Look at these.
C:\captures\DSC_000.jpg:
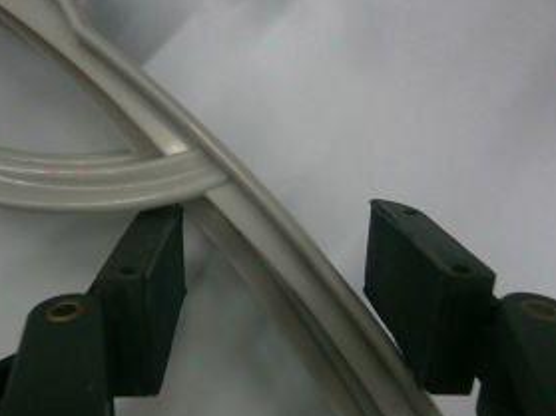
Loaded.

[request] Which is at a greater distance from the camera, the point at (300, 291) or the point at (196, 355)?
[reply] the point at (196, 355)
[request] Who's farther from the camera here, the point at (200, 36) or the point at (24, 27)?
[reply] the point at (200, 36)
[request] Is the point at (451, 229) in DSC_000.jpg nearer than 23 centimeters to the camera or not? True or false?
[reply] true
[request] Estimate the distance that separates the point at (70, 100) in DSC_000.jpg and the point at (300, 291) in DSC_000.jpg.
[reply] about 9.3 centimeters
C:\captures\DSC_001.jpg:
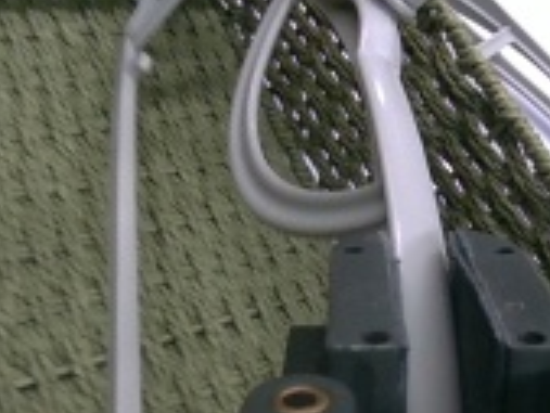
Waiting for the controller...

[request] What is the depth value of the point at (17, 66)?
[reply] about 31.0 centimeters
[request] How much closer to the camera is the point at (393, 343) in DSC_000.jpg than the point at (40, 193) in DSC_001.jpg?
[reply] 19.1 centimeters
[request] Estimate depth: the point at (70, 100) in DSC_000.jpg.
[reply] about 12.7 centimeters
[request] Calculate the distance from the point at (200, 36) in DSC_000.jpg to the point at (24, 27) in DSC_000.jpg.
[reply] about 6.5 centimeters
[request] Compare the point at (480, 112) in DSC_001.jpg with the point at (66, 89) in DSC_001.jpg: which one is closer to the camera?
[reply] the point at (480, 112) in DSC_001.jpg
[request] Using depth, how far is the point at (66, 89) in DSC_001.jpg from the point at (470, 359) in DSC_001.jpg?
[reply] about 26.0 centimeters
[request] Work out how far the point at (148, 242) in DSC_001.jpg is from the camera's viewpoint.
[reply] about 28.4 centimeters
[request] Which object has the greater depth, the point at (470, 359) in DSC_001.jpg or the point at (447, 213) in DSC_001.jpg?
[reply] the point at (447, 213) in DSC_001.jpg
